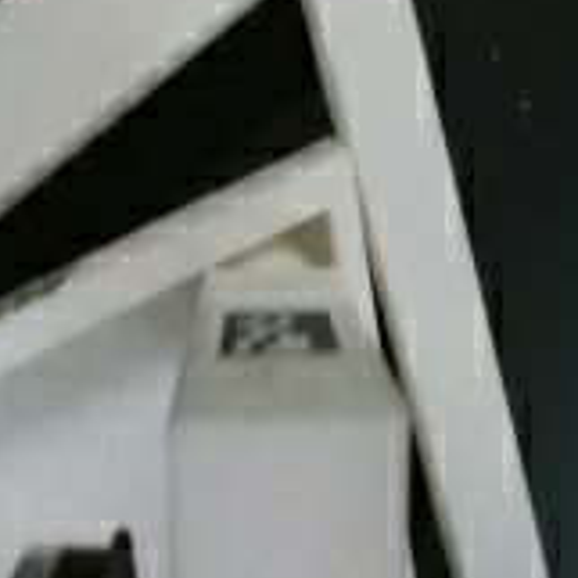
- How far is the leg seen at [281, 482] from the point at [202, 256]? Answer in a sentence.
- It's about 6.8cm.
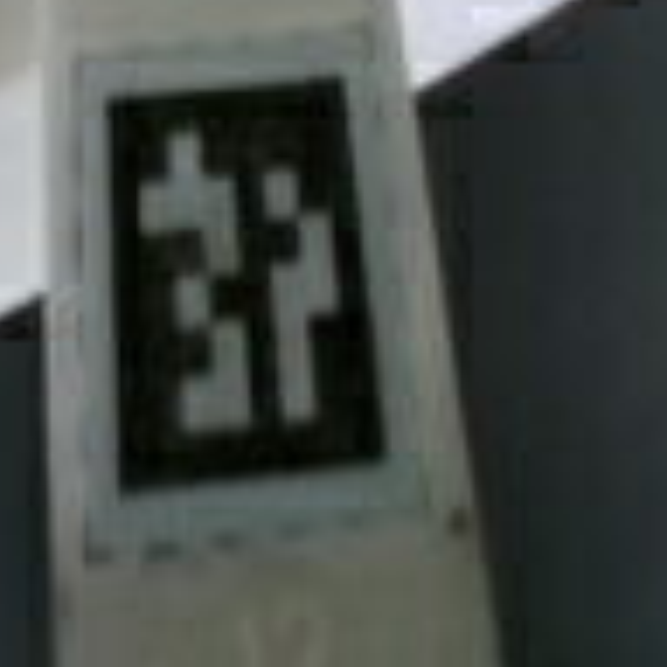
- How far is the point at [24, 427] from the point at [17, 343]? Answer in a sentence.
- It's about 1.7cm.
